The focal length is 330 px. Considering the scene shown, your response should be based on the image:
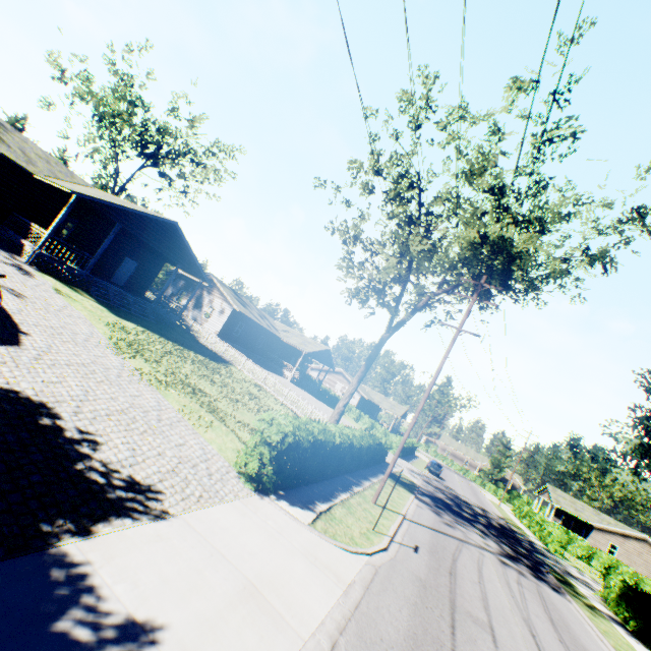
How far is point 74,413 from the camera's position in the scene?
7.54 meters

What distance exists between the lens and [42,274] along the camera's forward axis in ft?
54.0

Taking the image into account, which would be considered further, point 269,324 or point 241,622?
point 269,324

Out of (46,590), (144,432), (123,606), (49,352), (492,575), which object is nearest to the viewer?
(46,590)

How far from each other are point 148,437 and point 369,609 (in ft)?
21.6

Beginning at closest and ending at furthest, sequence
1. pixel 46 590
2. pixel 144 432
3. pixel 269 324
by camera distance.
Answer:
pixel 46 590 → pixel 144 432 → pixel 269 324

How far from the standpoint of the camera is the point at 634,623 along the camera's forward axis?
59.1 ft

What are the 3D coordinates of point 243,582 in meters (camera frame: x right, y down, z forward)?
(-1.42, 4.45, 5.64)

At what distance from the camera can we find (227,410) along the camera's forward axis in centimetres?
1584

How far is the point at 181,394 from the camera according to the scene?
1302 cm

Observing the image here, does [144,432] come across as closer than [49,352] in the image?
Yes

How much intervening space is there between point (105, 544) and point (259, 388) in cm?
2040

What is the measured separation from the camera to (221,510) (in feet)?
24.8

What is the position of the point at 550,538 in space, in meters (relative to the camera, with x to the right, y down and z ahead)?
(22.47, 21.26, 32.47)

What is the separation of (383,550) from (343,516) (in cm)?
159

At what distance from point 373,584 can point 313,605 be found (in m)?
2.64

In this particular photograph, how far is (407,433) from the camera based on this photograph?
14836 mm

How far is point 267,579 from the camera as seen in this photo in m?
6.05

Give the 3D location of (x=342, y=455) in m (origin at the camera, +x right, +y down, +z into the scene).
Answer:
(0.80, 6.20, 15.57)

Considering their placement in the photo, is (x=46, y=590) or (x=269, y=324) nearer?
(x=46, y=590)

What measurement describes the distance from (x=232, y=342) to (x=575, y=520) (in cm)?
6081

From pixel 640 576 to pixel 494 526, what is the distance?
25174 millimetres

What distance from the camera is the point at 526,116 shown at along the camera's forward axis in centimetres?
1443
